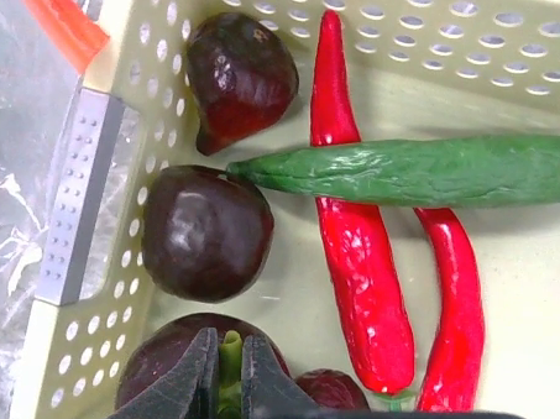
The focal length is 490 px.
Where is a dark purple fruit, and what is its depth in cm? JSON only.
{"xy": [209, 219], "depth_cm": 19.3}
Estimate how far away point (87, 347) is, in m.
0.209
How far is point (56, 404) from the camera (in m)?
0.199
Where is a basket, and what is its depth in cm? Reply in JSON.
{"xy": [445, 63], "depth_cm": 20.1}
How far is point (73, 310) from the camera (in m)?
0.190
